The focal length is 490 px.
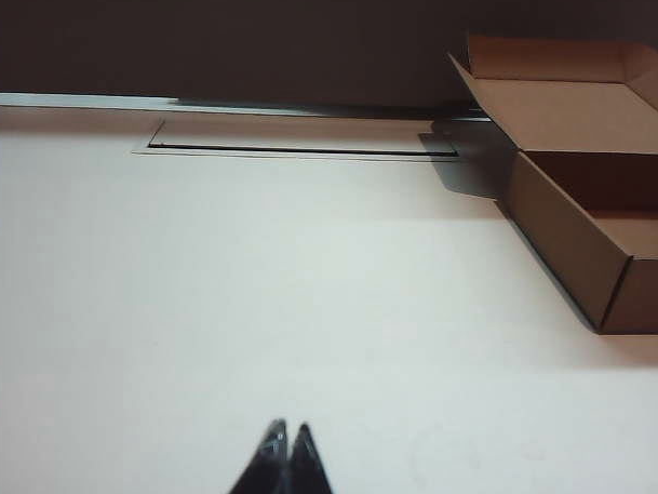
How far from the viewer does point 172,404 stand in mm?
276

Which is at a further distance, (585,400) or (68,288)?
(68,288)

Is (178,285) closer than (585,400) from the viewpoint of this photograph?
No

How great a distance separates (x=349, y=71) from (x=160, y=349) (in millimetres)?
500

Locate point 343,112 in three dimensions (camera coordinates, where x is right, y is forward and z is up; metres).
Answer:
(0.021, 0.715, 0.196)

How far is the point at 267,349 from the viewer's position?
31.4 centimetres

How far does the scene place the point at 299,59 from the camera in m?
0.671

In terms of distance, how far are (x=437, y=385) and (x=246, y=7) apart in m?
0.543

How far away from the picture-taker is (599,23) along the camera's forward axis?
65.5 cm

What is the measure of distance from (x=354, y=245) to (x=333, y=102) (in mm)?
351

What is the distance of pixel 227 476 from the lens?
0.790 feet

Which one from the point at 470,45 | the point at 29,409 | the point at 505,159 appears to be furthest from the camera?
the point at 470,45

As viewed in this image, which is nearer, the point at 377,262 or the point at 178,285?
the point at 178,285

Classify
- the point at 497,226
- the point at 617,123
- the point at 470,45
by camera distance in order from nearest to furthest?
1. the point at 497,226
2. the point at 617,123
3. the point at 470,45

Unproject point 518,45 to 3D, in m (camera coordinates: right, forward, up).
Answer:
(0.238, 0.616, 0.254)

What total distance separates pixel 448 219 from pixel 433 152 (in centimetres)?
17.3

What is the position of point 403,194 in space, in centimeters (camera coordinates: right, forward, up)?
(7.8, 51.1, 5.5)

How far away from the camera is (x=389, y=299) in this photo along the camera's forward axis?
0.360 meters

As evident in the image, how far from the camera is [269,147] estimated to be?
60.7 cm

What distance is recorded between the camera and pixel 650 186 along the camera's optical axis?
48.7cm

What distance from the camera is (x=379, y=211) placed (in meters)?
0.478

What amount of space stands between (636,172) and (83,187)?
548mm

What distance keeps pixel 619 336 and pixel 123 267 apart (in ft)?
1.197
